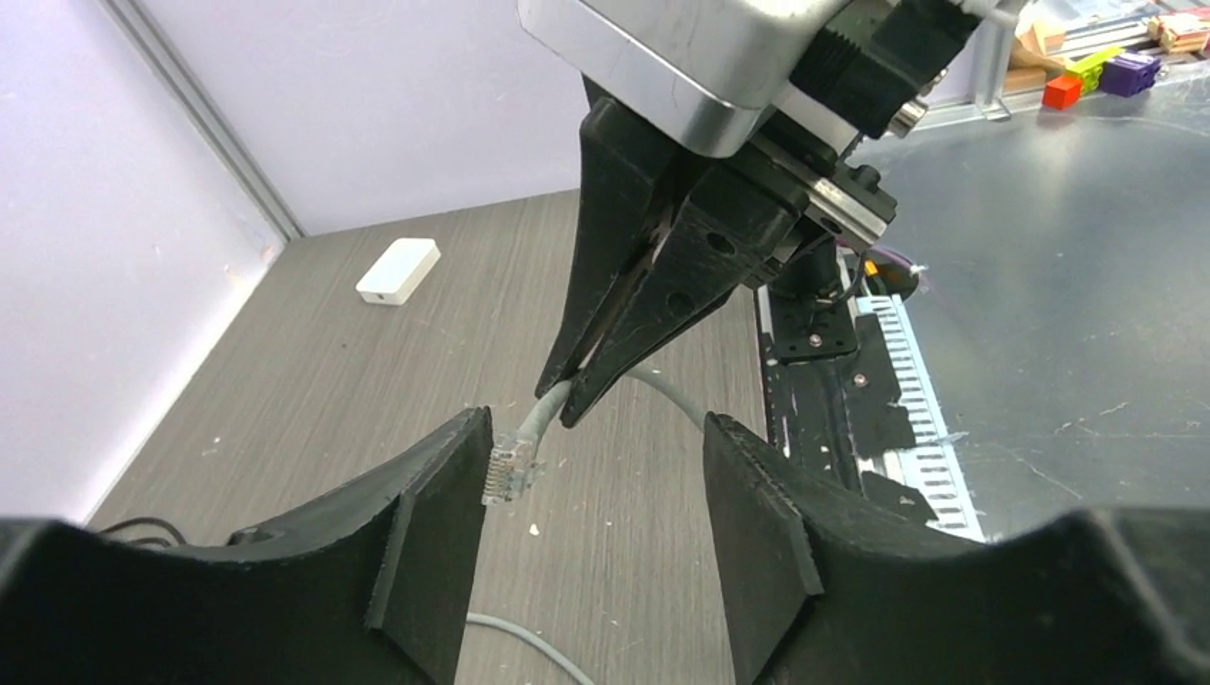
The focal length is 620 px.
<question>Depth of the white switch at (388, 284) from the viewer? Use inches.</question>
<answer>30.5in.</answer>
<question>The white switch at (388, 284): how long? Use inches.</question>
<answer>4.5in.</answer>
